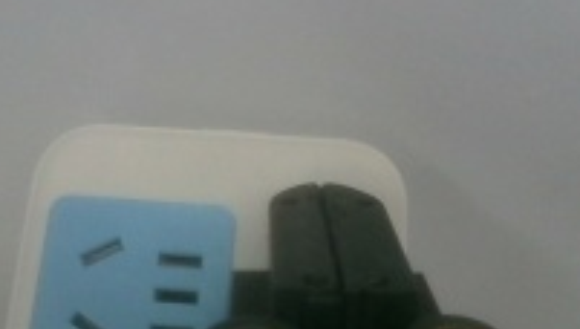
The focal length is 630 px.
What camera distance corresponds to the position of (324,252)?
0.084 meters

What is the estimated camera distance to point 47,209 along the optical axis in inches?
4.51

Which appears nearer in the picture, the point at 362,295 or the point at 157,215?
the point at 362,295

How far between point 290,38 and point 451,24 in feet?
0.136

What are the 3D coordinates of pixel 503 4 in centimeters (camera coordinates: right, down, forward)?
(5.5, -4.1, 16.6)

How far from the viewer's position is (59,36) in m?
0.158

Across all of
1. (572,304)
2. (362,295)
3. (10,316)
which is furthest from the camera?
(572,304)

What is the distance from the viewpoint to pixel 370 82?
0.157 metres

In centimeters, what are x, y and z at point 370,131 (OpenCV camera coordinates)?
(1.9, -0.8, 15.3)

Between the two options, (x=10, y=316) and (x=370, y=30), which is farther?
(x=370, y=30)

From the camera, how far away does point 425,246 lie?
5.73 inches

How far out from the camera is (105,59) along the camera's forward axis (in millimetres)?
156

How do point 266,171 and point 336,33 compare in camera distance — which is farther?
point 336,33

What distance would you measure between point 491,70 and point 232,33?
0.215 ft

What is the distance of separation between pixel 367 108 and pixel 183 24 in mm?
51

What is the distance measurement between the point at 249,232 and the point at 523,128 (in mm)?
82

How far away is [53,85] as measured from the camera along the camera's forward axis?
154mm

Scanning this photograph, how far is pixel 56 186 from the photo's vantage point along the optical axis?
0.116 meters

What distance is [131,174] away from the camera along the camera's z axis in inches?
4.56

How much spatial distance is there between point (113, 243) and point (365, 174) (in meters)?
0.049

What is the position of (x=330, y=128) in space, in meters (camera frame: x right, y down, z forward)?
(0.010, -0.009, 0.153)

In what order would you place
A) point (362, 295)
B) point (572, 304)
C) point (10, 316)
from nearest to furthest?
point (362, 295), point (10, 316), point (572, 304)
